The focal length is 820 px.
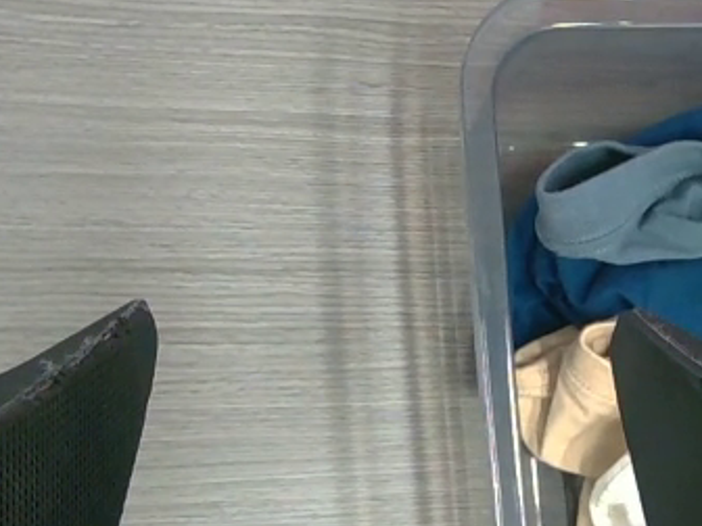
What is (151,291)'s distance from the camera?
0.35 m

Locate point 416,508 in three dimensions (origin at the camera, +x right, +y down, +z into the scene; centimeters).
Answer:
(2.9, 10.6, 35.8)

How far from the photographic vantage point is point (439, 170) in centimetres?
37.1

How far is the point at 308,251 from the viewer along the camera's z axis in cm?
36.1

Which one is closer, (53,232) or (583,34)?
(583,34)

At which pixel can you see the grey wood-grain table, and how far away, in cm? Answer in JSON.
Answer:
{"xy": [55, 34], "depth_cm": 35.6}

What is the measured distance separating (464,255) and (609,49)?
0.365ft

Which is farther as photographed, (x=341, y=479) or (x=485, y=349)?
(x=341, y=479)

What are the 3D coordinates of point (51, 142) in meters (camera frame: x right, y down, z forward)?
(-0.126, -0.051, 0.352)

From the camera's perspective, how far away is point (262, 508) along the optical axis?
0.35 m

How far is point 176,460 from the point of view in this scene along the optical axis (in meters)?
0.35

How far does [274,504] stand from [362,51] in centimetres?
20.2

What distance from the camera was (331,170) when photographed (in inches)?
14.38

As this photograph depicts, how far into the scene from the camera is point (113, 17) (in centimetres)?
35.9

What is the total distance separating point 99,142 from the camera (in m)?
0.35

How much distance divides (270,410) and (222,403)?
2.0 centimetres

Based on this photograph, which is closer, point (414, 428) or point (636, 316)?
point (636, 316)

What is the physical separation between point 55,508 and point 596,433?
270 mm
